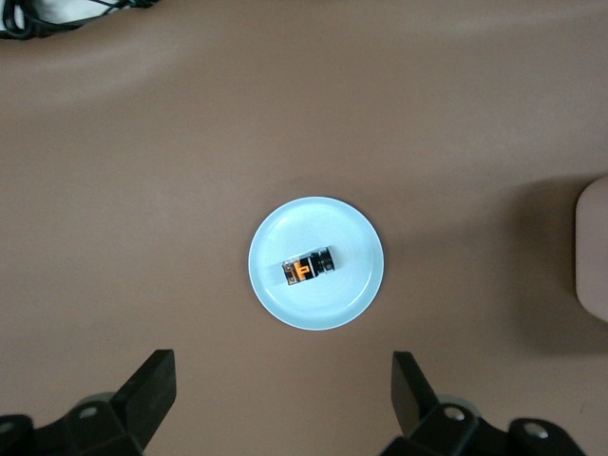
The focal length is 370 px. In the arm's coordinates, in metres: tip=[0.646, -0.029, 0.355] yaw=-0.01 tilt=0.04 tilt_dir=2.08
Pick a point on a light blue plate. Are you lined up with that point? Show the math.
Light blue plate: pixel (311, 223)
Spot straight below the gripper: (304, 265)
Error right in the image ~ 0.009 m
Error up in the image ~ 0.054 m
Image right, in the arm's axes = (cos(yaw), sin(yaw)) = (cos(-0.01), sin(-0.01)) = (1.000, -0.010)
Image up, in the arm's axes = (-sin(yaw), cos(yaw)) = (0.010, 1.000)
Move = error right * image right + error up * image up = 0.009 * (1.000, -0.010) + 0.054 * (0.010, 1.000) = (0.010, 0.054) m
Goal = tip + move = (0.646, -0.029) + (0.010, 0.054) = (0.656, 0.025) m
Length of the move = sqrt(0.010**2 + 0.054**2) = 0.055 m
Lined up (within 0.02 m)? 0.055 >= 0.02, so no
